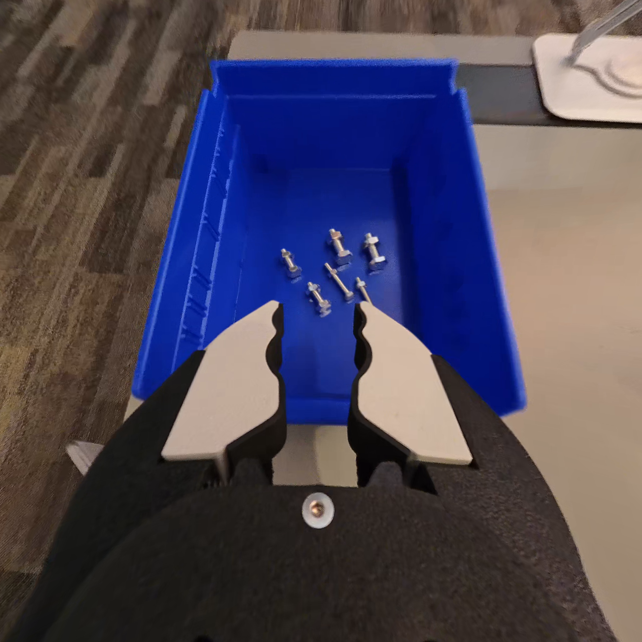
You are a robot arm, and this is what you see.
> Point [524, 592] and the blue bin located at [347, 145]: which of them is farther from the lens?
the blue bin located at [347, 145]
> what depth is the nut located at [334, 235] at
27.3 centimeters
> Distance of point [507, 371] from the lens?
15.2 centimeters
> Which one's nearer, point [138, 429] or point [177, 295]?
point [138, 429]
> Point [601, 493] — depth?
21.7 centimeters
